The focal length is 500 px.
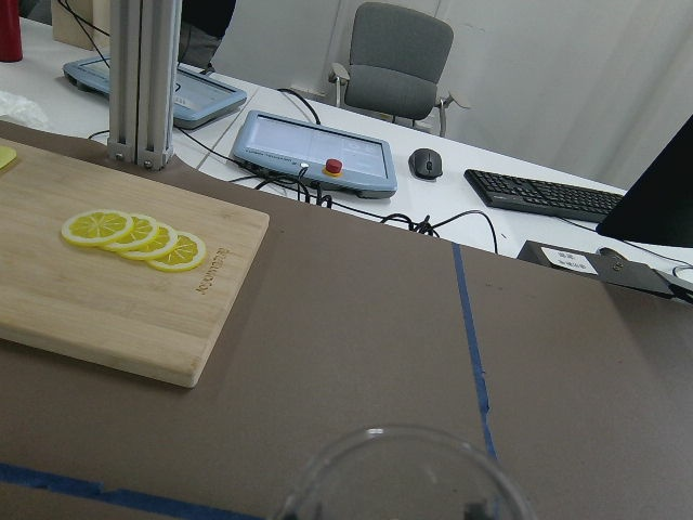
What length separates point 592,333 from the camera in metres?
0.567

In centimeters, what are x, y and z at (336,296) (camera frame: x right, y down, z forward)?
(-1.2, 3.8, 50.0)

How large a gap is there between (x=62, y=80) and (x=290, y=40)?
154.5cm

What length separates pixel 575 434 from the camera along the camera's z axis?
0.436m

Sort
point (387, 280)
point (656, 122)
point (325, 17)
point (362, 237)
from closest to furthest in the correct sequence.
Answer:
1. point (387, 280)
2. point (362, 237)
3. point (656, 122)
4. point (325, 17)

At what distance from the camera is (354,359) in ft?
1.437

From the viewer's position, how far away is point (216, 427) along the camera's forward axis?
0.351 m

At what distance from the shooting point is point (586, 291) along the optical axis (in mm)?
637

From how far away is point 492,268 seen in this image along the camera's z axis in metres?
0.623

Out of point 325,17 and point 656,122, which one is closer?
point 656,122

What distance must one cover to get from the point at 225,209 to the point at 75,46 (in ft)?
2.861

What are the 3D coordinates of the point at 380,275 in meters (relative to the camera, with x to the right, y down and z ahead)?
(0.036, 0.019, 0.548)

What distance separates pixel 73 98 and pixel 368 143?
0.565 metres

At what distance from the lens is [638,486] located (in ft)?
1.338

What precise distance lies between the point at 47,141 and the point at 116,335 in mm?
331

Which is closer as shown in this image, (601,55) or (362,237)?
(362,237)

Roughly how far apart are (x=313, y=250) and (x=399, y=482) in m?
0.270

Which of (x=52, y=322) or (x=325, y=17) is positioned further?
(x=325, y=17)

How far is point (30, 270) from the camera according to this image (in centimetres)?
39.7

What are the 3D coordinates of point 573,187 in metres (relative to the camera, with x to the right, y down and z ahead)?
(0.535, -0.167, 1.188)

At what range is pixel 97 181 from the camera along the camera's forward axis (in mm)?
517

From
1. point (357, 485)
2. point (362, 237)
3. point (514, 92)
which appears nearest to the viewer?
point (357, 485)

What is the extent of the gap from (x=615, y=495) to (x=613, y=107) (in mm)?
2279
